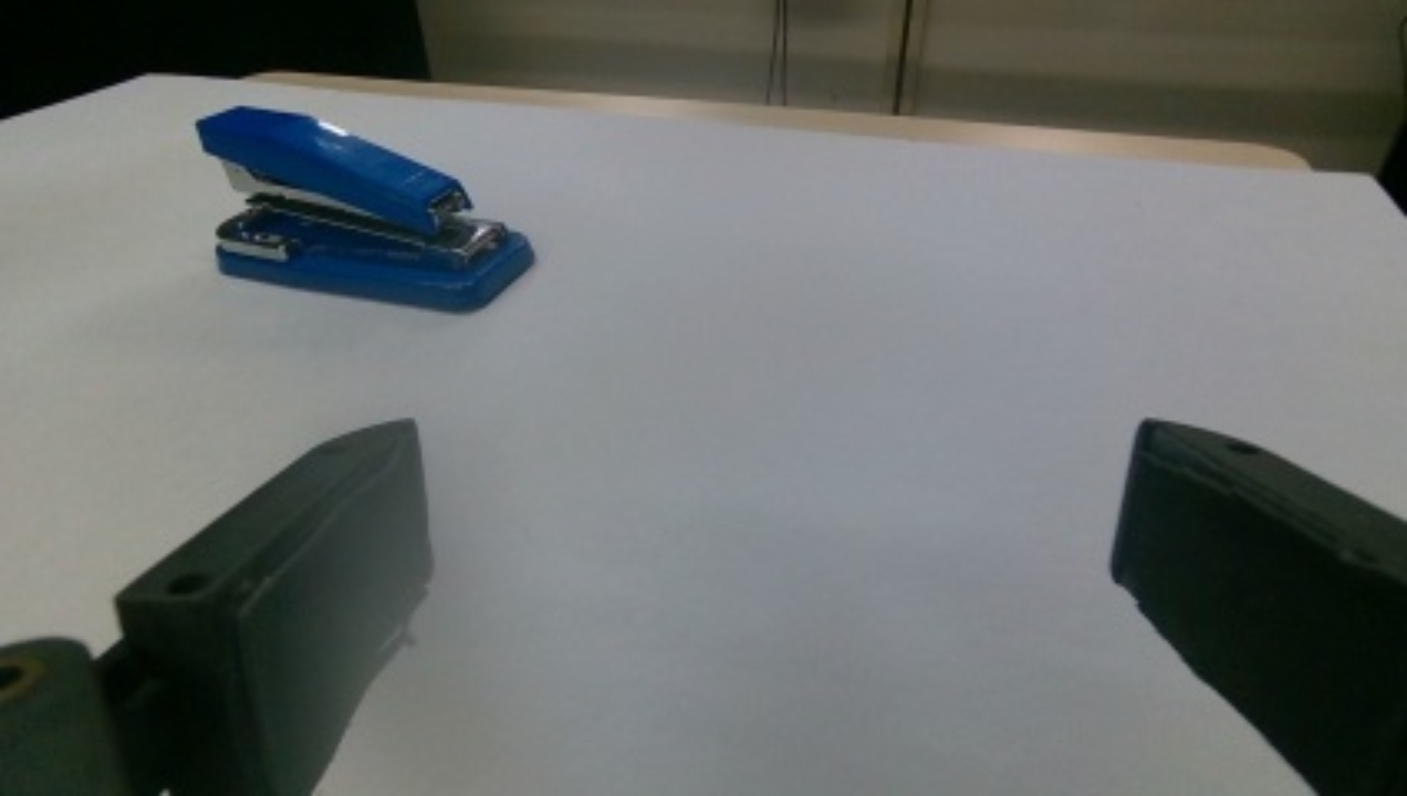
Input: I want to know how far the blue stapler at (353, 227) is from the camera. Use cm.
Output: 27.8 centimeters
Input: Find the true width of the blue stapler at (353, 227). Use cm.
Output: 5.7 centimeters
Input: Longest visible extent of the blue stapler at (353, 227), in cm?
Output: 12.3 centimeters
